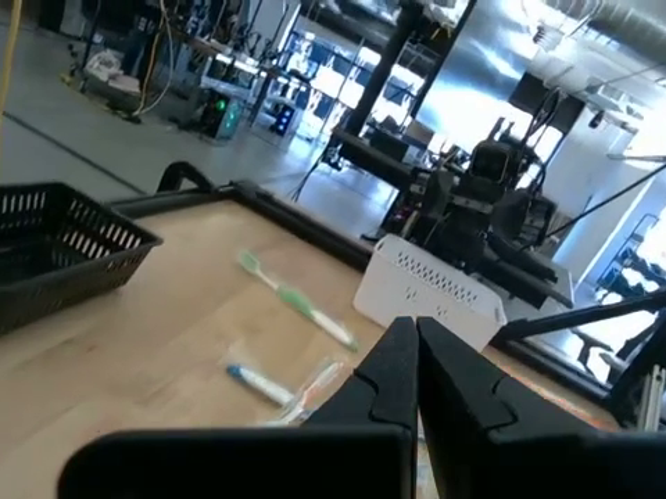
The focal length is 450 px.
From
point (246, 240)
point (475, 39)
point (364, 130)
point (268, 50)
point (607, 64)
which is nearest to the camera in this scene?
point (246, 240)

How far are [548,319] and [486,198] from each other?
0.878ft

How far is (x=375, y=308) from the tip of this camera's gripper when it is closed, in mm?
479

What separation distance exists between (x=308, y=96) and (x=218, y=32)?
1.058 metres

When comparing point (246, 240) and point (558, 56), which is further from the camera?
point (558, 56)

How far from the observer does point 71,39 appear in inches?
207.29

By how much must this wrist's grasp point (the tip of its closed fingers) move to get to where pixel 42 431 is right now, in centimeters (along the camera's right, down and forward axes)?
(-18.0, 8.1, 15.2)

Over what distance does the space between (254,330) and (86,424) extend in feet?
0.610

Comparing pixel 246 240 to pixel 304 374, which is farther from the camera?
pixel 246 240

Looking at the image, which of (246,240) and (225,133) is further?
(225,133)

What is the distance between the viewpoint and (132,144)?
352.2cm

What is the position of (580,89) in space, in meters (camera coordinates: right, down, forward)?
(2.442, -1.582, 4.232)

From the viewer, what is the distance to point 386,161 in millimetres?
1180

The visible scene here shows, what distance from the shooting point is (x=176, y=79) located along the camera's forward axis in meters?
4.492

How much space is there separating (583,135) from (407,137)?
4.143 meters

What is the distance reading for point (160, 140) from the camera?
3948 mm

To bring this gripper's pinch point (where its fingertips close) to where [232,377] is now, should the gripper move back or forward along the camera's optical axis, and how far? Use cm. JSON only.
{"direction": "forward", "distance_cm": 26.2}

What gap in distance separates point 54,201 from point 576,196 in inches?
199.26

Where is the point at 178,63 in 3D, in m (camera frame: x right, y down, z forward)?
(-1.471, -1.787, 4.435)

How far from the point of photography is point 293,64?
15.580 feet

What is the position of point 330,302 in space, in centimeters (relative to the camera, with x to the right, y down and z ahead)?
(-0.1, 6.9, 57.8)

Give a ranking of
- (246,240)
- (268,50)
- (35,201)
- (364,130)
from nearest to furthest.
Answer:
(35,201), (246,240), (364,130), (268,50)

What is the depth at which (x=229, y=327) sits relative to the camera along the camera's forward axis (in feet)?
1.417

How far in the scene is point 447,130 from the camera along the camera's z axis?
1.335 meters

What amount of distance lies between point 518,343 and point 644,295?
0.203 metres

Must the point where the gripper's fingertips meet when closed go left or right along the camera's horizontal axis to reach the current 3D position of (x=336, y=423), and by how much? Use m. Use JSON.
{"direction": "left", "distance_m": 0.019}

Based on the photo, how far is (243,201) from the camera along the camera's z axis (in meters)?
0.764
